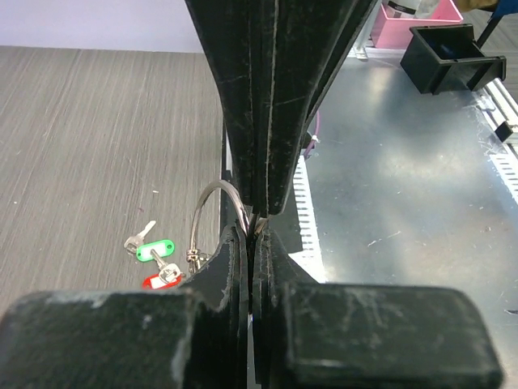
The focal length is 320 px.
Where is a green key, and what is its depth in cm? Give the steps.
Position in the image: (164, 247)
Endpoints: (136, 255), (174, 245)
Apparent size = sqrt((174 - 136)^2 + (255 - 245)^2) = 39 px
True size ≈ 5.0 cm
Distance from the camera = focal length * true size / apparent size = 320 * 5.0 / 39 = 41.0 cm
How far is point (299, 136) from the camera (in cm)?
7.3
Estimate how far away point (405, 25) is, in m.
0.661
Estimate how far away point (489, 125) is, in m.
0.597
